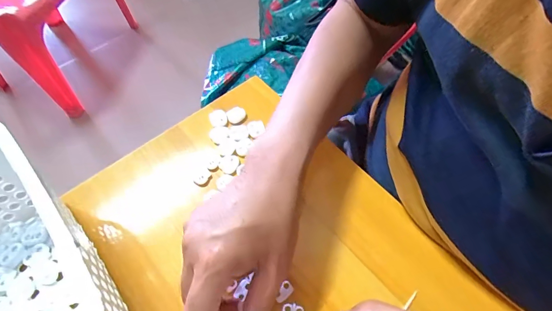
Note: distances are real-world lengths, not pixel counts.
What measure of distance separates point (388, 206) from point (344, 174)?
58 millimetres

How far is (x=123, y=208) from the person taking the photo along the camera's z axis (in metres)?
0.332

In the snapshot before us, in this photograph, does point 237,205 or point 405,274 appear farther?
point 405,274

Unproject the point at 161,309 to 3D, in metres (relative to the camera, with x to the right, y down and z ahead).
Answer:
(-0.102, 0.136, 0.285)

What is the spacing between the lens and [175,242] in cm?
31.6

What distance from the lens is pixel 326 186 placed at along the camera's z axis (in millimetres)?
338

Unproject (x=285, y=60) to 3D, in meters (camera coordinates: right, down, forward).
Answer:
(0.022, -0.217, 0.740)

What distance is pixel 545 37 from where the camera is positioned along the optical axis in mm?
177

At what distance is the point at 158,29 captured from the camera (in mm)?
1190

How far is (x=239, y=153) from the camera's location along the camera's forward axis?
1.176ft

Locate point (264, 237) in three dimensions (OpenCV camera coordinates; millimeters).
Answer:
(-8, 59, 232)

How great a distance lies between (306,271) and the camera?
302 mm

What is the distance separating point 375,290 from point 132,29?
123.4cm

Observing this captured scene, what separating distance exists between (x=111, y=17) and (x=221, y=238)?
1196mm

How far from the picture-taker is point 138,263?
0.306 meters

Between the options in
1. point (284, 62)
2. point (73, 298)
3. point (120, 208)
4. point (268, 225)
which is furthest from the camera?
point (284, 62)

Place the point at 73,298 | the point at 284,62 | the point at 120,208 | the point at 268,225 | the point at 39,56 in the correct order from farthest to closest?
the point at 39,56, the point at 284,62, the point at 120,208, the point at 73,298, the point at 268,225

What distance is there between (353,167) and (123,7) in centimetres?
113.0

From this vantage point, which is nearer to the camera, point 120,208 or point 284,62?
point 120,208

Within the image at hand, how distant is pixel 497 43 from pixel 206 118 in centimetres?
28.7

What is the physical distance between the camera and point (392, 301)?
28.9cm

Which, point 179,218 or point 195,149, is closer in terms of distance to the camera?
point 179,218

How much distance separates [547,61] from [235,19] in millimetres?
1484
